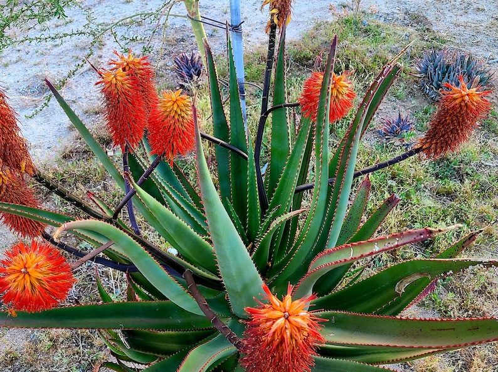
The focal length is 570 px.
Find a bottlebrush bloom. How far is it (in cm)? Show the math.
Pixel: (454, 119)
Endpoints: (426, 156), (478, 86)
Size in the image = sqrt((478 - 426)**2 + (156 - 86)**2) = 87 px
Actual size ~ 19.8 cm
Depth = focal length * actual size / size in the image = 570 * 19.8 / 87 = 129.7 cm
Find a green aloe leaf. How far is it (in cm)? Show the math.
Pixel: (317, 191)
Endpoints: (283, 290), (336, 36)
Size in the image = sqrt((336 - 283)**2 + (290 - 36)**2) = 259 px
Actual size ~ 55.3 cm
Depth = focal length * actual size / size in the image = 570 * 55.3 / 259 = 121.7 cm
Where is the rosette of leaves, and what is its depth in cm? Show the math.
Pixel: (450, 71)
Endpoints: (418, 71), (489, 69)
Size in the image = sqrt((489 - 418)**2 + (71 - 69)**2) = 71 px
Actual size ~ 39.2 cm
Depth = focal length * actual size / size in the image = 570 * 39.2 / 71 = 314.7 cm
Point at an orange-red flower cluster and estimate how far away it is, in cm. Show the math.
Pixel: (128, 98)
Endpoints: (123, 148), (130, 50)
Size in the image = sqrt((130 - 123)**2 + (148 - 50)**2) = 98 px
Actual size ~ 20.0 cm
Depth = focal length * actual size / size in the image = 570 * 20.0 / 98 = 116.3 cm
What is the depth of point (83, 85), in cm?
342.9
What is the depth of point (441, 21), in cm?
398.3
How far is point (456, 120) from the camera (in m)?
1.261
